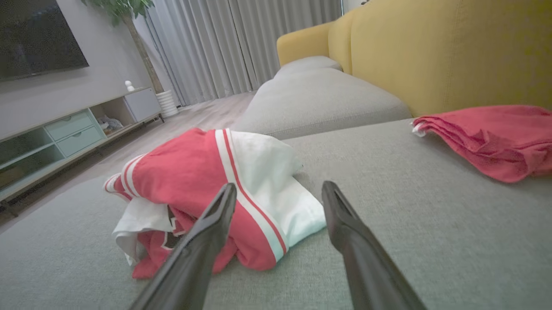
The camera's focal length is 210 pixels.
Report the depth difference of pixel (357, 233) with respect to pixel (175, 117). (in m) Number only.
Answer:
-3.00
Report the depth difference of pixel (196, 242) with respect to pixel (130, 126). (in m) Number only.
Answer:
-2.33
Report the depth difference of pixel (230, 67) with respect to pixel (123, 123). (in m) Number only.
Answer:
1.01
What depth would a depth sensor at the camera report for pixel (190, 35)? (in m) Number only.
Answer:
3.32
